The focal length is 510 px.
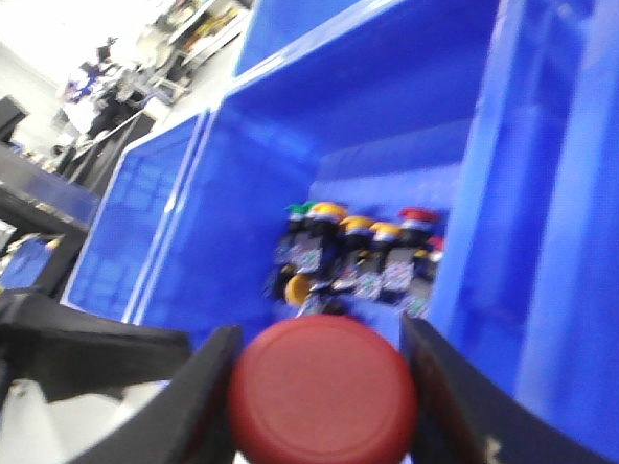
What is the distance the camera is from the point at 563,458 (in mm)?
65

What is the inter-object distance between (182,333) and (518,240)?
162mm

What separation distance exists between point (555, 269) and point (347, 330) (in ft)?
0.420

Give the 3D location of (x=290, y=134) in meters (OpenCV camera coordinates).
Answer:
(-0.025, -0.124, 0.652)

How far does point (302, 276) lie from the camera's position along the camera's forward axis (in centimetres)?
58.3

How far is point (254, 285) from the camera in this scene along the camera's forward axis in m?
0.639

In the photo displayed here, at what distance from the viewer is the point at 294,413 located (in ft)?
0.304

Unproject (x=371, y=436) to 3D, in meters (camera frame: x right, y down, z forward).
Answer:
(0.011, 0.035, 0.091)

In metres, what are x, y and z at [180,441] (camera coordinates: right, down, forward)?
(-0.018, 0.029, 0.072)

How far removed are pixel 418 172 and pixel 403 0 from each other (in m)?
0.202

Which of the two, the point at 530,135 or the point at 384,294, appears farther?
the point at 384,294

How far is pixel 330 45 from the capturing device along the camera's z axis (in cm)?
44.0

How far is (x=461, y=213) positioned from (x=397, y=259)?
0.741 ft

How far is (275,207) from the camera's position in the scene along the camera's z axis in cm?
65.7

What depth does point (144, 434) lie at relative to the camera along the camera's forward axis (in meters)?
0.074

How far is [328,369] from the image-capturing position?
0.099 meters

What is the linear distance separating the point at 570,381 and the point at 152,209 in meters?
0.906

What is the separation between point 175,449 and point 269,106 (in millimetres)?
558

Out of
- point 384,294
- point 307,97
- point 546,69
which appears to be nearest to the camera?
point 546,69

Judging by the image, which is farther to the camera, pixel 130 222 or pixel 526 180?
pixel 130 222

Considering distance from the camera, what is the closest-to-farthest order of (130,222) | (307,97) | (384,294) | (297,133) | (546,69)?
(546,69) < (384,294) < (307,97) < (297,133) < (130,222)

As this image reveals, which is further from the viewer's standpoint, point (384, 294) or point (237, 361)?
point (384, 294)

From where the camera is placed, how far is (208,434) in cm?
8.3
